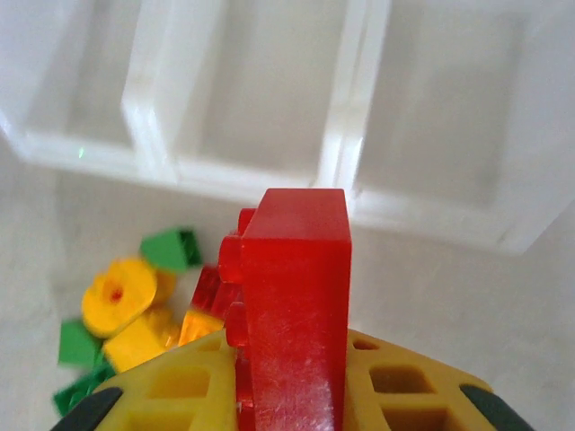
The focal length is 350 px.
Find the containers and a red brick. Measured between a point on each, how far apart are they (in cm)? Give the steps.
Containers: at (346, 135), depth ≈ 18.4 cm
Red brick: at (296, 269), depth ≈ 6.1 cm
Difference across the image ≈ 6.0 cm
Depth difference = 18.4 - 6.1 = 12.3 cm
Straight-line distance = √(difference across the image² + depth difference²) = √(6.0² + 12.3²) = 13.7 cm
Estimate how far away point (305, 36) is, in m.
0.27
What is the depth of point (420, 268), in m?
0.25
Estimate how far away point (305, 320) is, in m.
0.06
